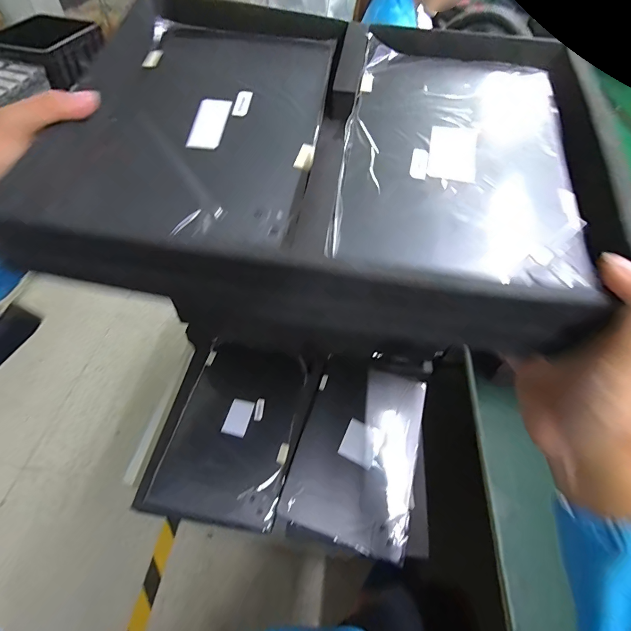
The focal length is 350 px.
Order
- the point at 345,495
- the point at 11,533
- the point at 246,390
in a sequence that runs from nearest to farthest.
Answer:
the point at 345,495
the point at 246,390
the point at 11,533

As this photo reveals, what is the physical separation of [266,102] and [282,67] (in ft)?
0.180

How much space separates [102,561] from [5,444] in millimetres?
467

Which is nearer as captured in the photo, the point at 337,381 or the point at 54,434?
the point at 337,381

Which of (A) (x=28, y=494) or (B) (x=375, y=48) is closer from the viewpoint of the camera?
(B) (x=375, y=48)

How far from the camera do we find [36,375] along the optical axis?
116.1cm

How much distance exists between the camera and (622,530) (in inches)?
7.72

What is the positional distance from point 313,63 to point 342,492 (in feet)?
1.637

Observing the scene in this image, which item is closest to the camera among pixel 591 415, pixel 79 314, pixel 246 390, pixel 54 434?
pixel 591 415

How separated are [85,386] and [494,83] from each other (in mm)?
1362

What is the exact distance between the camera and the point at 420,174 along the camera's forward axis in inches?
10.54

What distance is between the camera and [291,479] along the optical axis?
47.8cm

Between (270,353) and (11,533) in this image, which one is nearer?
(270,353)

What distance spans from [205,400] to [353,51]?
478 mm

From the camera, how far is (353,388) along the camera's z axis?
56.3 cm

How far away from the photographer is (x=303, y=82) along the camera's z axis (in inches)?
12.65

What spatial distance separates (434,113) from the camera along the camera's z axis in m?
0.302

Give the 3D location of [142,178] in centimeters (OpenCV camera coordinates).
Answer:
(-12.4, -9.8, 25.0)

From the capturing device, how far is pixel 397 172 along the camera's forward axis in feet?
0.880

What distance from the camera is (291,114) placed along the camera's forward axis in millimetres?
300

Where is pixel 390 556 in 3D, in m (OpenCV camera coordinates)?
(0.092, 0.298, 0.431)

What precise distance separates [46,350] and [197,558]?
0.854 m

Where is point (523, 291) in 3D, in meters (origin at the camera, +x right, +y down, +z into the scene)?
(0.116, -0.014, 0.195)
